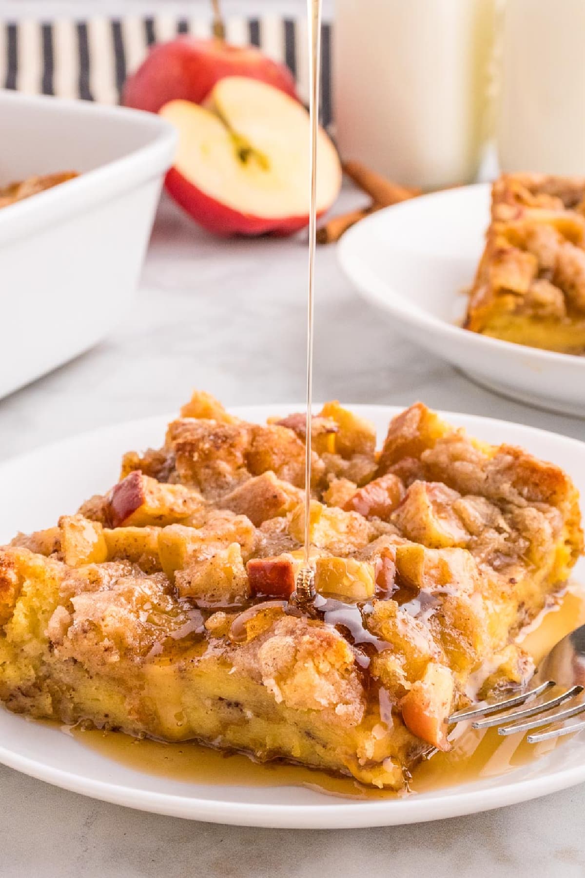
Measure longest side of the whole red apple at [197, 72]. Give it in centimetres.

Approximately 7.2 centimetres.

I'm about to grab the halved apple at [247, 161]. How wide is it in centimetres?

It measures about 8.3 centimetres.

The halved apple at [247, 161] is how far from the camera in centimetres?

That's 74.2 centimetres.

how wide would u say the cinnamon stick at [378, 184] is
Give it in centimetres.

I'd put it at 1.1 centimetres.

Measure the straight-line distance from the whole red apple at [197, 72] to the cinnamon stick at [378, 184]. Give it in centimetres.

roughly 9.6 centimetres

